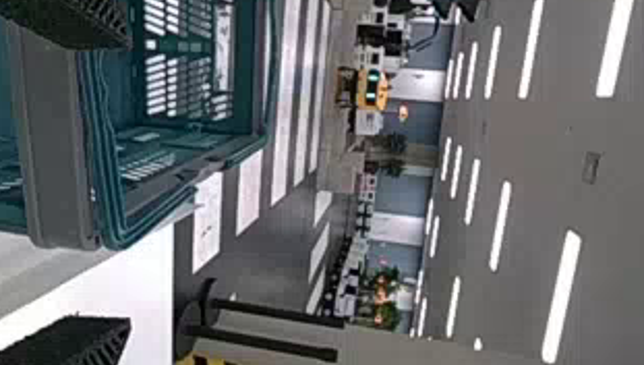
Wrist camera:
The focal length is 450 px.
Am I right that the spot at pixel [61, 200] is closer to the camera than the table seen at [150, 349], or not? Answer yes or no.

yes

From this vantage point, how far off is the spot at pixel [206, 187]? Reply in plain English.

2.62 m, roughly.

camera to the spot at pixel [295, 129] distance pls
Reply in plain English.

4.81 m from the camera.

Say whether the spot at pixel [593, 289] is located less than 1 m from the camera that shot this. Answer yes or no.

no

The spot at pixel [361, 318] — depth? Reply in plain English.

Maybe 10.29 m.

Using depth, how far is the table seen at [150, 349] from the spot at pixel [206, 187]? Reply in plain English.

roughly 2.06 m

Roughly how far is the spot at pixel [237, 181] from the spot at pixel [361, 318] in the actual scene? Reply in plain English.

~7.93 m

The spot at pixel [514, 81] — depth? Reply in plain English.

About 6.61 m.

